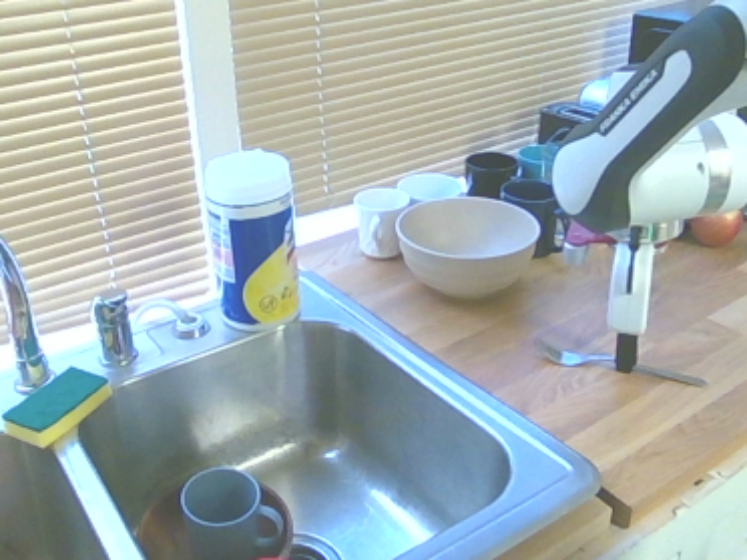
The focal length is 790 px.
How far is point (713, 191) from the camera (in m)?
0.677
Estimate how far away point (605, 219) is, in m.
0.676
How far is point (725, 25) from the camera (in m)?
0.529
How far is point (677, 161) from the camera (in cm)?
67.0
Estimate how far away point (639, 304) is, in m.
0.765
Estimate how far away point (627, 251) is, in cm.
76.0
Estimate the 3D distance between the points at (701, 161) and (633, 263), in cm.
13.0
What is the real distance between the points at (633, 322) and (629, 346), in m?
0.115
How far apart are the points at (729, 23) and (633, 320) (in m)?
0.340
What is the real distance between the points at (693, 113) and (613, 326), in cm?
28.7
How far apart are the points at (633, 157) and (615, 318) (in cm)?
22.3
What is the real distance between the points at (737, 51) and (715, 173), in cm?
17.8
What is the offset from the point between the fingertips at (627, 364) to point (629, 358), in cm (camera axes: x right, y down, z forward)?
-0.6, -1.0, -1.9
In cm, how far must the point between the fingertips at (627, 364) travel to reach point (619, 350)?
3.2
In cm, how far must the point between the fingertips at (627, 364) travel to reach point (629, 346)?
3.9
